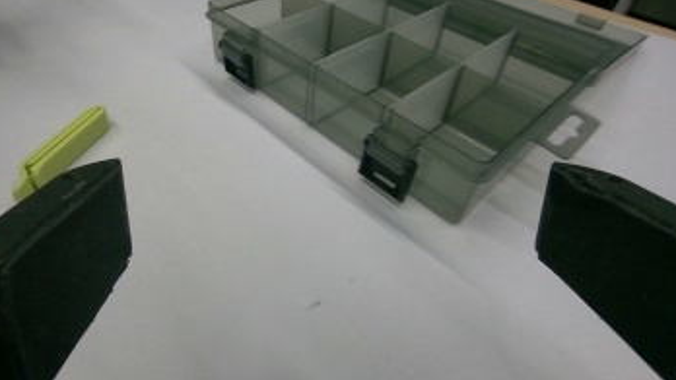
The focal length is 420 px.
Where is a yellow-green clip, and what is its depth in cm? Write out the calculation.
Position in the image: (68, 144)
Edge pixels: (14, 190), (105, 114)
Span in the image = √((105 - 14)² + (190 - 114)²) = 119 px
Real span ≈ 5.9 cm
Distance = focal length · real span / span in the image = 420 · 5.9 / 119 = 20.8 cm
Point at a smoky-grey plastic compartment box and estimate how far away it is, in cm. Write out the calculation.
Position in the image: (455, 103)
Edge pixels: (212, 22), (584, 139)
Span in the image = √((584 - 212)² + (139 - 22)²) = 390 px
Real span ≈ 21.1 cm
Distance = focal length · real span / span in the image = 420 · 21.1 / 390 = 22.7 cm
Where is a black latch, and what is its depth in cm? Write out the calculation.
Position in the image: (387, 169)
Edge pixels: (364, 155), (411, 184)
Span in the image = √((411 - 364)² + (184 - 155)²) = 55 px
Real span ≈ 2.6 cm
Distance = focal length · real span / span in the image = 420 · 2.6 / 55 = 19.9 cm
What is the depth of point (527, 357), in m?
0.153
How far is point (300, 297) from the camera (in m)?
0.166
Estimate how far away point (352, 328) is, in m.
0.158
